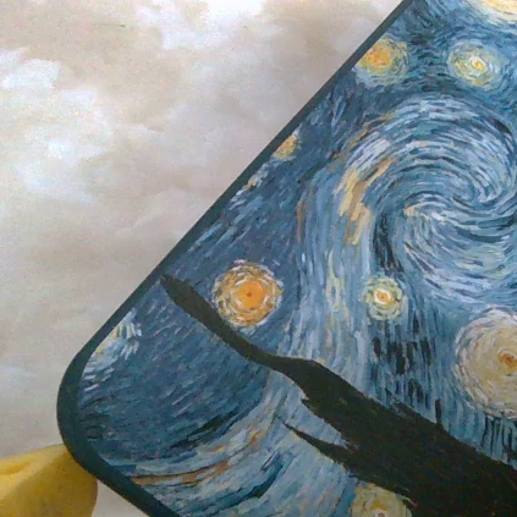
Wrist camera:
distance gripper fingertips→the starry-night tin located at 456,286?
The gap is 0.045 m.

